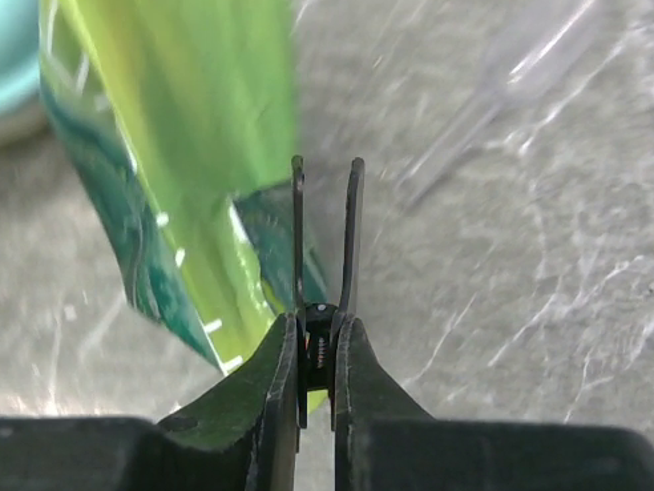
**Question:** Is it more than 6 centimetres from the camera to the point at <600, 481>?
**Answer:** no

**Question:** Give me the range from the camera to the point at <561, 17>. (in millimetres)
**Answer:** The camera is 464 millimetres from the point at <561, 17>.

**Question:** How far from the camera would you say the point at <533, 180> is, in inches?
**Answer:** 17.3 inches, roughly.

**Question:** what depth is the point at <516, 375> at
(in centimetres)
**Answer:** I'd estimate 41.5 centimetres.

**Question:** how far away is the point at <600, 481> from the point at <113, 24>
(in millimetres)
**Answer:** About 226 millimetres, straight-line.

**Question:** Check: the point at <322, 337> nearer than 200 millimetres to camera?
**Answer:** yes

